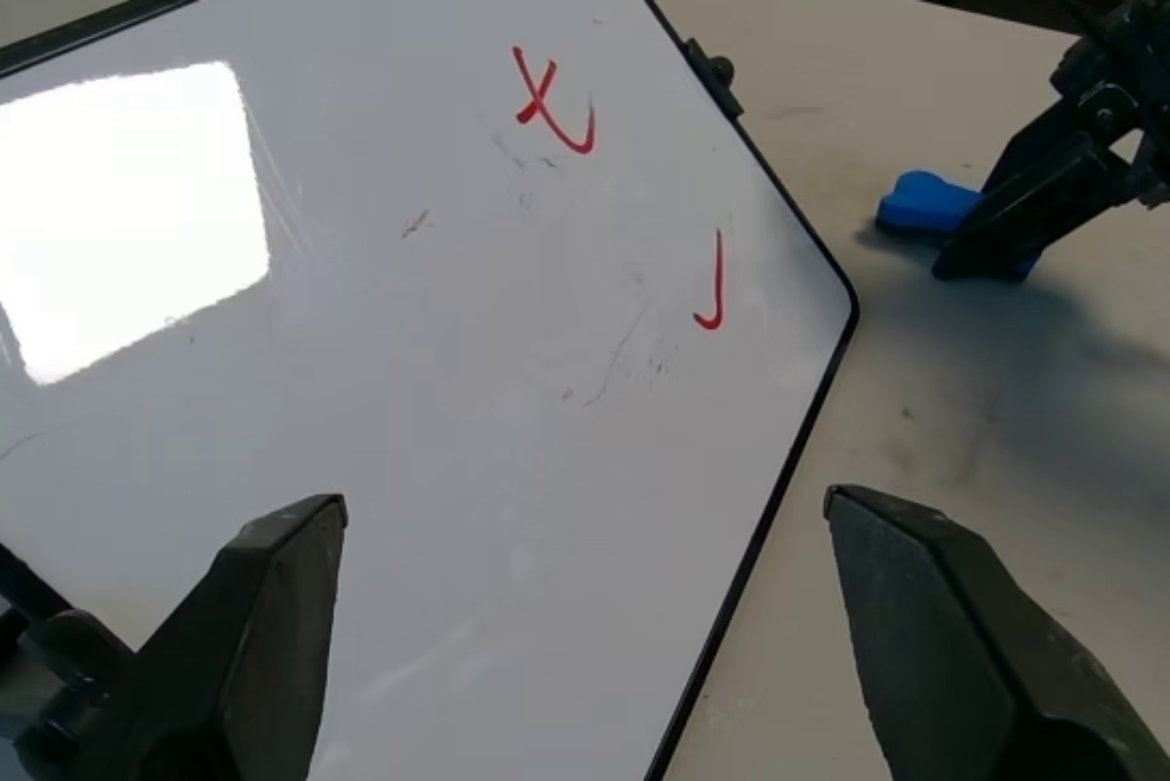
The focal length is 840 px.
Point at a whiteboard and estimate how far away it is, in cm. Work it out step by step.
Location: (422, 242)
Edges: (25, 67), (735, 596)
Size in pixels = √((735 − 25)² + (596 − 67)²) = 885 px
Real size ≈ 20.7 cm
Depth = focal length × real size ÷ size in pixels = 840 × 20.7 ÷ 885 = 19.6 cm
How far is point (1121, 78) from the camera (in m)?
0.302
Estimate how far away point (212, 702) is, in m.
0.076
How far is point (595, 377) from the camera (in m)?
0.232
